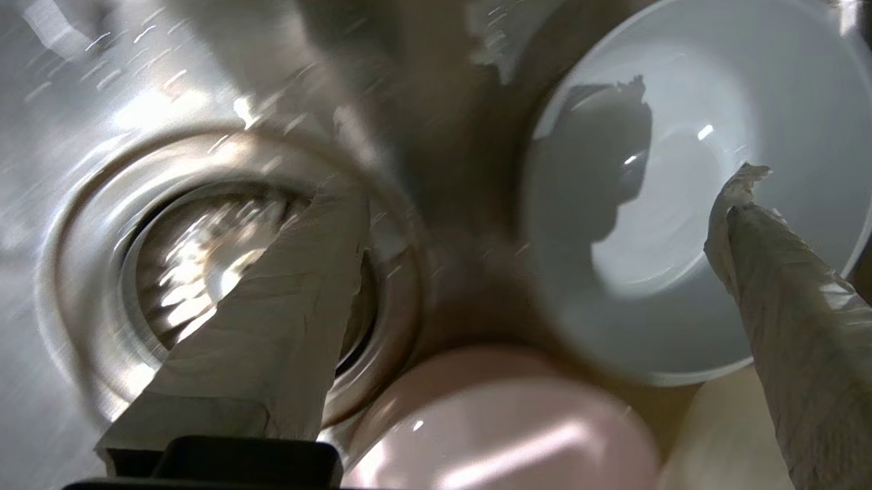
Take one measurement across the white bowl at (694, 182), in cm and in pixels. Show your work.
Physical size ≈ 15.2 cm
Edges: (549, 318), (855, 33)
Apparent size = √((855 - 549)² + (318 - 33)²) = 418 px
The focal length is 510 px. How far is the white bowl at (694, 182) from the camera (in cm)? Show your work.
Depth = focal length × physical size / apparent size = 510 × 15.2 / 418 = 18.5 cm
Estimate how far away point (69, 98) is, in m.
0.139
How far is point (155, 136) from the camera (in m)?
0.147
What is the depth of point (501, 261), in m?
0.189
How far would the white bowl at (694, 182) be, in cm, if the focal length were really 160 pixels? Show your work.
Depth = focal length × physical size / apparent size = 160 × 15.2 / 418 = 5.8 cm
